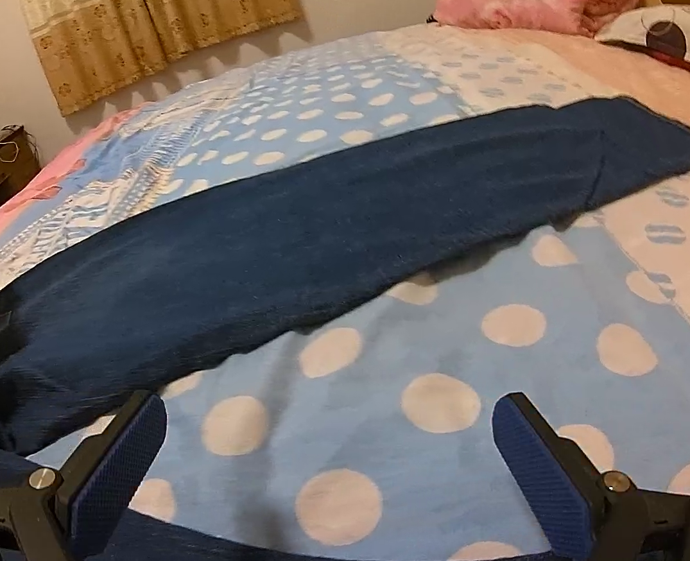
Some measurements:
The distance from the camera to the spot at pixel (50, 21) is 54 inches.
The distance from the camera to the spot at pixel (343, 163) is 13 inches.
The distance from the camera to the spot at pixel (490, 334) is 7 inches.
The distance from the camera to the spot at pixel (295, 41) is 72 inches.
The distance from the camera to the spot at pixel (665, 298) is 6 inches.
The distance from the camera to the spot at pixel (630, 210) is 8 inches.
